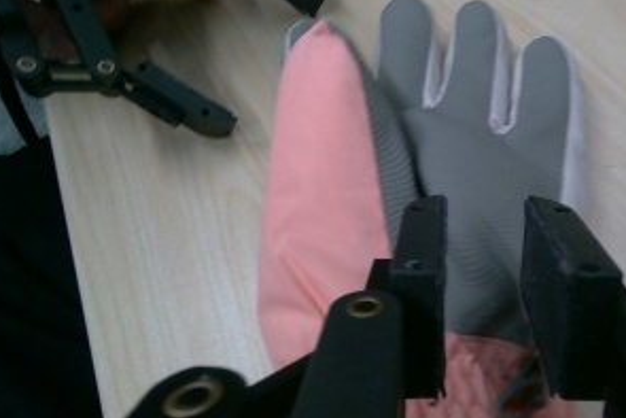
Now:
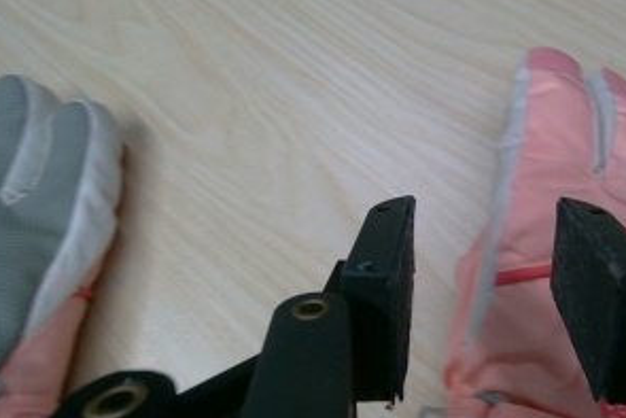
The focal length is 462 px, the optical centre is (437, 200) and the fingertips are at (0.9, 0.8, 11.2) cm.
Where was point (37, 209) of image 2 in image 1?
[527, 143]
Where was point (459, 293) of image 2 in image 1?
out of view
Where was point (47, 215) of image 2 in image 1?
[541, 152]
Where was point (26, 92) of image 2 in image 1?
[494, 18]
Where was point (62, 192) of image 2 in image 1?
[552, 131]
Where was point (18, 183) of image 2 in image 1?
[500, 114]
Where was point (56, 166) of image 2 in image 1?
[539, 103]
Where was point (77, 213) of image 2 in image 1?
[568, 157]
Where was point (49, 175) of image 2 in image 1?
[534, 110]
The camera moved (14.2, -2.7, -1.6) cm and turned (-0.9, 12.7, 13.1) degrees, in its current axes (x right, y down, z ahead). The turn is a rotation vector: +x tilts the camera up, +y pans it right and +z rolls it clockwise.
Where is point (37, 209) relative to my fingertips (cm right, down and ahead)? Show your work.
Match in image 1: (527, 143)
Lens distortion: small
Without the rotation = (527, 143) rotated by (0.9, -12.7, -13.1) degrees = (409, 129)
Parallax in x = 409 - 37 = 372 px
Pixels from centre = 409 - 437 = -28 px
Depth = (focal length * move right - pixels from centre * move ahead) / parallax = (462 * 14.2 - (-28) * (-1.6)) / 372 = (6560.4 - 44.8) / 372 = 6515.6 / 372 = 17.5 cm
Right of the camera ~ -15.3 cm
Down from the camera ~ 0.3 cm
Offset = (right, down, depth) - fingertips = (-15.3, 0.3, 17.5) - (0.9, 0.8, 11.2) = (-16.2, -0.5, 6.3) cm
Would the fingertips close on that exact spot? no
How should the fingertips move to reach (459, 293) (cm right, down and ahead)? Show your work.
Match in image 1: out of view, so can't triangulate
Depth by eye ~ 16.9 cm
Right of the camera = (x - centre x) * depth / focal length = (459 - 437) * 16.9 / 462 = 0.8 cm
Down from the camera = (y - centre y) * depth / focal length = (293 - 200) * 16.9 / 462 = 3.4 cm
Offset = (right, down, depth) - fingertips = (0.8, 3.4, 16.9) - (0.9, 0.8, 11.2) = (-0.1, 2.6, 5.7) cm
Would the fingertips close on that exact spot? no
